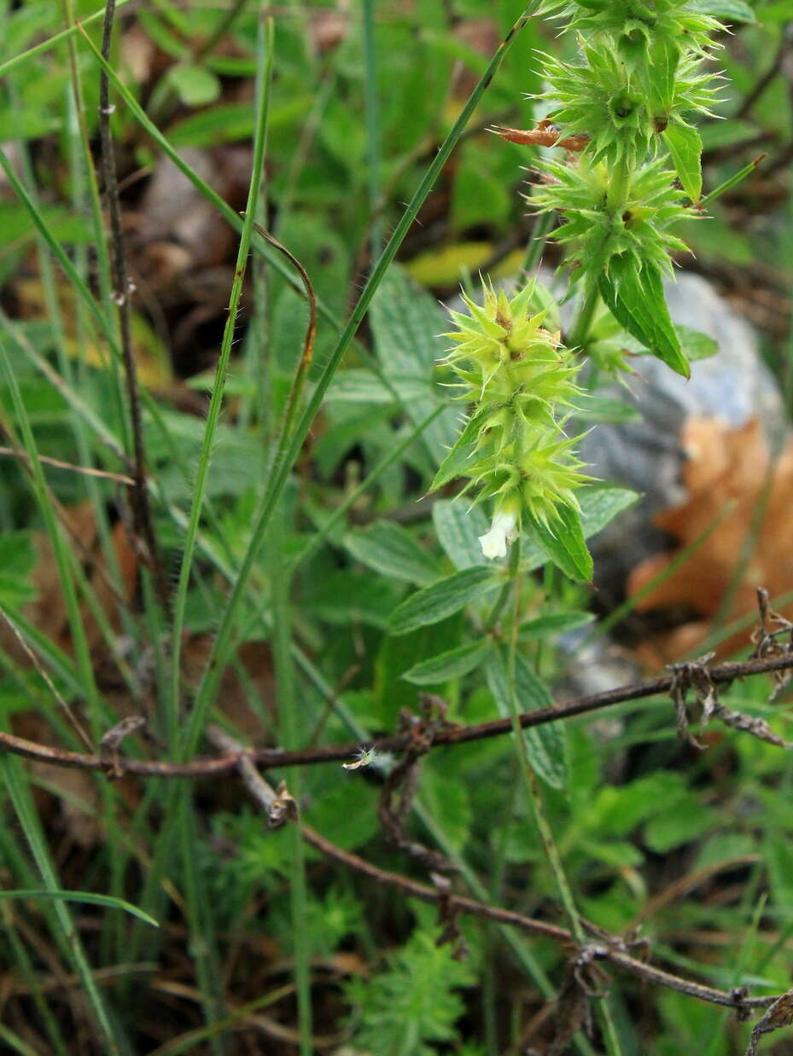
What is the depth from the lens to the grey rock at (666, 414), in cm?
78.6
